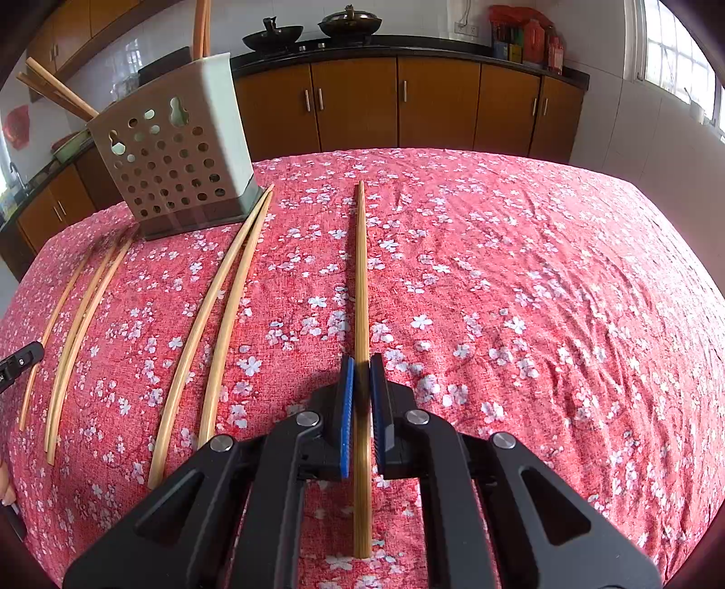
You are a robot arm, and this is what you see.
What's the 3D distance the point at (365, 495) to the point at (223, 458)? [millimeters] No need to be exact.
67 mm
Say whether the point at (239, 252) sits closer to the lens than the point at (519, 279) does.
no
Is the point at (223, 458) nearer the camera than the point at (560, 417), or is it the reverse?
the point at (223, 458)
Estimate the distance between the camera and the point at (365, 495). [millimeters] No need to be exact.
93 mm
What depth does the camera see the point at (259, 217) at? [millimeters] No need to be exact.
217 mm
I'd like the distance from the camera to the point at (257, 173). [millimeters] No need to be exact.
287 mm
